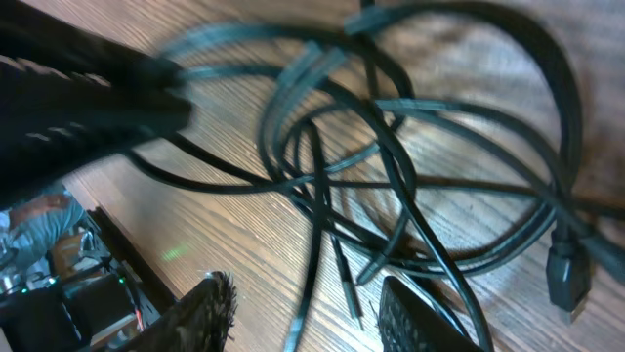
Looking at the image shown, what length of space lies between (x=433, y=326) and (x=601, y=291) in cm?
12.0

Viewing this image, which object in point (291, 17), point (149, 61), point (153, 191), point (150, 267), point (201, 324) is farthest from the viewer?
point (150, 267)

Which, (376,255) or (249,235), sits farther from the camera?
(249,235)

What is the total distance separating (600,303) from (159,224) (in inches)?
15.77

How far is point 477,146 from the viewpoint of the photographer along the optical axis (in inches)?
5.73

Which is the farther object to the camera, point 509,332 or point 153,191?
point 153,191

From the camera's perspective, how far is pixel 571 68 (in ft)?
0.387

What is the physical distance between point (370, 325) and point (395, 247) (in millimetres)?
71

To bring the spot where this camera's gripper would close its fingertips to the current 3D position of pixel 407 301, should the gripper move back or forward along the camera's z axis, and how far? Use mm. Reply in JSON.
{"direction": "back", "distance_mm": 20}

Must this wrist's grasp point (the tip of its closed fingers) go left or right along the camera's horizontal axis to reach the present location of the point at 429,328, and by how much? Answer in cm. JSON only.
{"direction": "right", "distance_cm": 2.4}

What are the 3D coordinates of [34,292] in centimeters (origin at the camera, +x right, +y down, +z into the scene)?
(-30.5, 13.1, 34.8)

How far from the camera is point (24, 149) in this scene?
92 mm

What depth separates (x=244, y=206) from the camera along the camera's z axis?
10.63 inches

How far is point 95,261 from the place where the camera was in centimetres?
43.9

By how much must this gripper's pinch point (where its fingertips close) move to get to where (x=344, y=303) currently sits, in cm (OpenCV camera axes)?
(2.5, 5.8, 13.3)

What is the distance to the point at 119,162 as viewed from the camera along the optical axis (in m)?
0.414

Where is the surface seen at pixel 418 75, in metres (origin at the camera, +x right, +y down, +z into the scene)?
(0.053, -0.048, 0.153)

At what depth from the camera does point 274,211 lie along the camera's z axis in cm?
24.7

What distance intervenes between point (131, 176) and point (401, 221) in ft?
1.180

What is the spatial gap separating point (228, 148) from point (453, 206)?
17.7 cm

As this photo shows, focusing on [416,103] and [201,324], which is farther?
[416,103]

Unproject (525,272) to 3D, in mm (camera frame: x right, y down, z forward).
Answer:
(102, 46, 148)

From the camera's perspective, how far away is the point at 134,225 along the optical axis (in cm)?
44.3

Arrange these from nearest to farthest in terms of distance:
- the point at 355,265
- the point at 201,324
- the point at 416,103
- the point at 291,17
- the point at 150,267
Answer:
the point at 201,324, the point at 416,103, the point at 291,17, the point at 355,265, the point at 150,267

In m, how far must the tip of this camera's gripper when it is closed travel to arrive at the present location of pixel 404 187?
0.091

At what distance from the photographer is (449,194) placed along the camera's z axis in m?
0.160

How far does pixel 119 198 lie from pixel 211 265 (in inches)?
8.25
